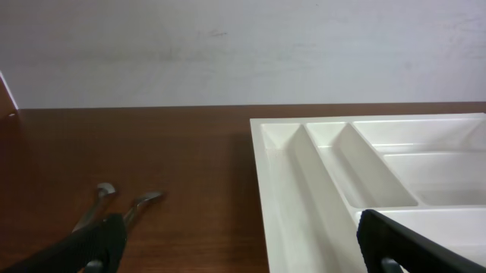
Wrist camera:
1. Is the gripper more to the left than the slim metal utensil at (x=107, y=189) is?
No
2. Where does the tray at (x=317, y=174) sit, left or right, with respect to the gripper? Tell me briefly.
Looks like right.
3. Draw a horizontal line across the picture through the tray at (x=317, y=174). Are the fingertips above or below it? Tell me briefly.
In the picture, the fingertips are below the tray at (x=317, y=174).
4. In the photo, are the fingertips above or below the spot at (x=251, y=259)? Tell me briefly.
The fingertips appear above the spot at (x=251, y=259) in the photo.
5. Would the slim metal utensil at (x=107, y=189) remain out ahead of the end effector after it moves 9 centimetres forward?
Yes
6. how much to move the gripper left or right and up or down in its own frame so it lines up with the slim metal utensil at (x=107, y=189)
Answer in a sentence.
It's 19.5 centimetres to the left and 15.1 centimetres down in the gripper's frame.
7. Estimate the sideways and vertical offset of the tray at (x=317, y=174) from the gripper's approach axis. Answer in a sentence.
In the gripper's frame, pointing the fingers straight at the tray at (x=317, y=174) calls for a shift of 10.3 centimetres to the right and 12.4 centimetres down.
